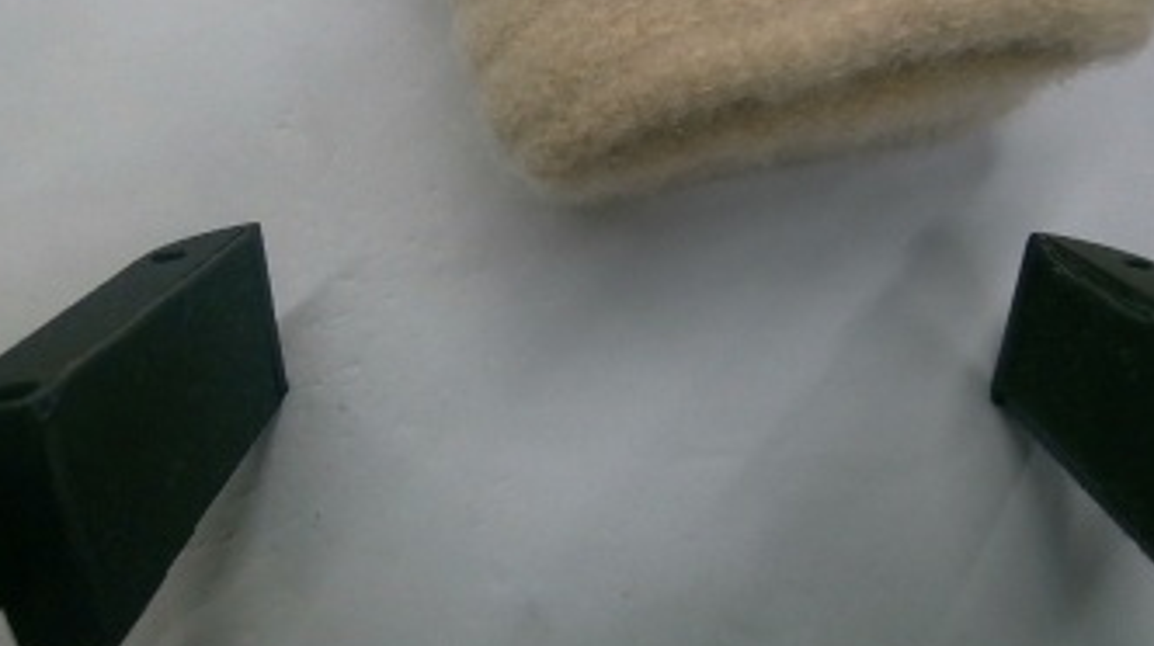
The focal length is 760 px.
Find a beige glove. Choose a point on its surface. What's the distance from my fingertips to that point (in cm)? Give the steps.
Where the fingertips would meet: pixel (658, 291), depth ≈ 11.2 cm
Beige glove: pixel (794, 8), depth ≈ 7.5 cm
Ahead = object depth - fingertip depth = 7.5 - 11.2 = -3.7 cm
Right of the fingertips ≈ 1.0 cm
Down from the fingertips ≈ -2.9 cm
Total distance = sqrt(ahead^2 + right^2 + down^2) = sqrt((-3.7)^2 + 1.0^2 + (-2.9)^2) = 4.8 cm
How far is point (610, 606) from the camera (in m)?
0.086
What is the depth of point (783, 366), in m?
0.099
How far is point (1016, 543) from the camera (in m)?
0.090
